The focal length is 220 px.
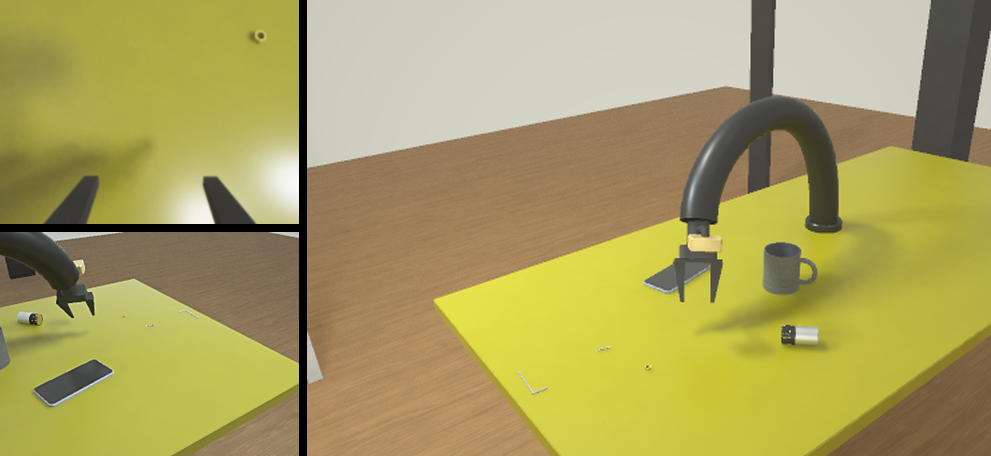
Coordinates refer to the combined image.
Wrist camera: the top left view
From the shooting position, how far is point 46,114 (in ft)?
0.521

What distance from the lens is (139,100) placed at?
0.549 ft

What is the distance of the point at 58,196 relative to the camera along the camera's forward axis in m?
0.151

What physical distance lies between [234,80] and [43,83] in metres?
0.148

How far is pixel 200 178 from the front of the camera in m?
0.162

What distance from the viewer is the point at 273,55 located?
0.186 meters

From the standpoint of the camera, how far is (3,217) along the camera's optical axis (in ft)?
0.476

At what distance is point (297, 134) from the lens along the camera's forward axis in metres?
0.176

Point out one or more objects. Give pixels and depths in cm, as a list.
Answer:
- nut (261, 35): 18.6 cm

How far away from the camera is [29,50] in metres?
0.165

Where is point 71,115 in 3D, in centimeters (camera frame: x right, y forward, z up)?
(-5.6, 16.0, -0.2)

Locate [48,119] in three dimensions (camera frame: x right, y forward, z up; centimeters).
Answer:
(-7.1, 15.8, -0.5)
